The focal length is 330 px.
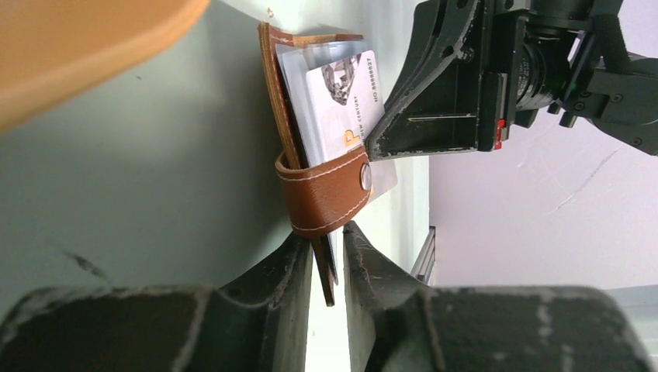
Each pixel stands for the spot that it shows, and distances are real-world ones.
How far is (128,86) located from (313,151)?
0.204 ft

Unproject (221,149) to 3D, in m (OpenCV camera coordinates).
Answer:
(-0.037, -0.013, 0.114)

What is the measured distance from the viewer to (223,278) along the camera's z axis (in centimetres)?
11.6

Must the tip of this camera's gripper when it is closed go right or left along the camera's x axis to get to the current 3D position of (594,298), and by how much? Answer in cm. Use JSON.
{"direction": "right", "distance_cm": 2.8}

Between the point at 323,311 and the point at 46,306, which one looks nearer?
the point at 46,306

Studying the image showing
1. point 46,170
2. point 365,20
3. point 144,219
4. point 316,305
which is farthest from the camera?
point 365,20

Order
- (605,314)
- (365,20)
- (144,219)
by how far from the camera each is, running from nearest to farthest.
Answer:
(605,314) < (144,219) < (365,20)

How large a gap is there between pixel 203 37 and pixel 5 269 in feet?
0.259

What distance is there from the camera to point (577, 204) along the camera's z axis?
0.600 metres

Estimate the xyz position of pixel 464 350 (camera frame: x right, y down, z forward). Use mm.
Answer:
(12, 15, 30)

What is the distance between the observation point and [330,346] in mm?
205

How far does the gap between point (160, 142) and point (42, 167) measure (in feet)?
0.094

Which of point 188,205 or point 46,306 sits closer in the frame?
point 46,306

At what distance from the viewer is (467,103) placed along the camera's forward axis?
216 millimetres

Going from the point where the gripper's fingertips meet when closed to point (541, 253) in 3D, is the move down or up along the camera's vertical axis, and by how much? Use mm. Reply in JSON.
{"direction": "down", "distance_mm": 109}

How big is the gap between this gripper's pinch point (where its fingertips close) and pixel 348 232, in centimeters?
2.6

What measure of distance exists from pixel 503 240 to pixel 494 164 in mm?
154

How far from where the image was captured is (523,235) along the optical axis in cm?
64.5

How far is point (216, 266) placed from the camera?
112mm

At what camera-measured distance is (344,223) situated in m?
0.125

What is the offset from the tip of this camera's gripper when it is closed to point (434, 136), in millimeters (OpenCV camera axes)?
(69, -51, 66)

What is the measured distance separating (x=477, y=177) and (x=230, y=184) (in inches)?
25.01

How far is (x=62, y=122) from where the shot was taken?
6.9 cm

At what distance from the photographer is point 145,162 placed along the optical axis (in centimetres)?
8.7

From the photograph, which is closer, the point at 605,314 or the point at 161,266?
the point at 605,314

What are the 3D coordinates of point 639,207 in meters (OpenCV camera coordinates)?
(0.528, 0.034, 0.564)

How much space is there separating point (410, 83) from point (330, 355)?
17.6 cm
